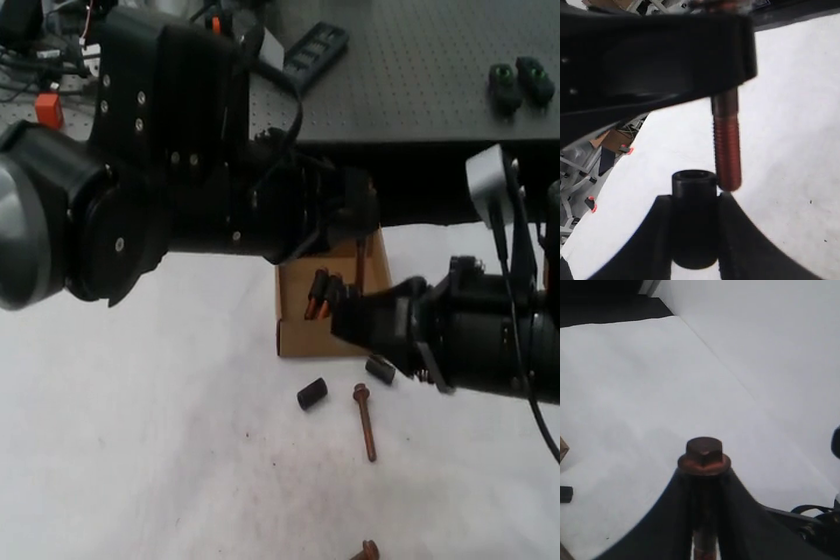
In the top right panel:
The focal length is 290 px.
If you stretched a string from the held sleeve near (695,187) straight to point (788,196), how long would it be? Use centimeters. 25.4 centimeters
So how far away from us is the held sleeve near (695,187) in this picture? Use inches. 4.1 inches
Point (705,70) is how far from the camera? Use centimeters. 9.0 centimeters
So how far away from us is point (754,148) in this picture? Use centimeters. 40.1 centimeters
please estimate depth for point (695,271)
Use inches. 14.0 inches
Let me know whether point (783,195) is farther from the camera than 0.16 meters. Yes
